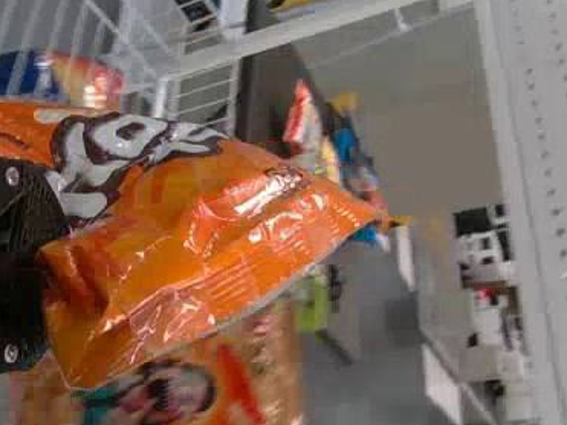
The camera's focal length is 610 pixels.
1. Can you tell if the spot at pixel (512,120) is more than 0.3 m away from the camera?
yes
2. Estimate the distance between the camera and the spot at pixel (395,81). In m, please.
roughly 1.98 m
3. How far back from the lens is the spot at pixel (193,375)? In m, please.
roughly 0.39 m
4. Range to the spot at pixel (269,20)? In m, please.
roughly 1.62 m
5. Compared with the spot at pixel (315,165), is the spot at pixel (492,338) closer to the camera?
no
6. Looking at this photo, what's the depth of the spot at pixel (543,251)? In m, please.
roughly 0.40 m
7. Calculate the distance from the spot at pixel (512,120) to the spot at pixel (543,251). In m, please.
roughly 0.11 m
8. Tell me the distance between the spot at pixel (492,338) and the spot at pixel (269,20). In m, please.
roughly 6.05 m
